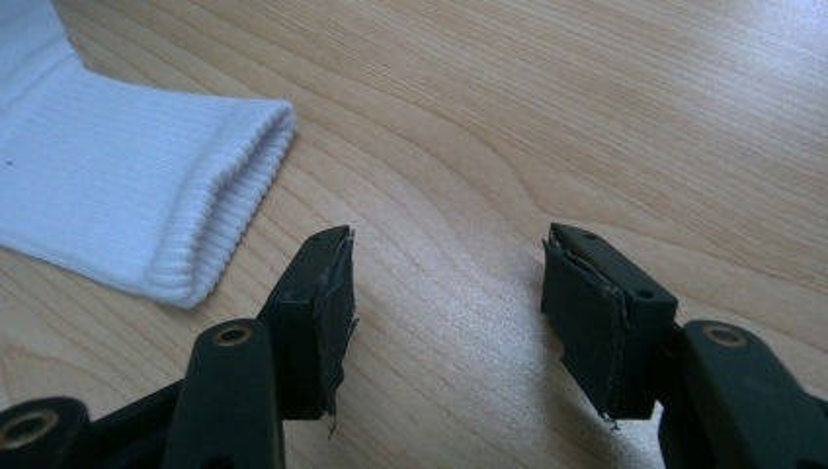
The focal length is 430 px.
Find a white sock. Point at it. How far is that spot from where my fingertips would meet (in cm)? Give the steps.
Where the fingertips would meet: pixel (446, 258), depth: about 11.2 cm
White sock: pixel (139, 165), depth: about 13.9 cm
Forward = object depth - fingertip depth = 13.9 - 11.2 = 2.7 cm
Right of the fingertips: about -9.9 cm
Down from the fingertips: about -2.9 cm
Straight-line distance = sqrt(forward^2 + right^2 + down^2) = sqrt(2.7^2 + (-9.9)^2 + (-2.9)^2) = 10.7 cm
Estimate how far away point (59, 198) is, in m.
0.138
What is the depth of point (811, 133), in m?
0.123
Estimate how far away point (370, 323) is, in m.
0.113
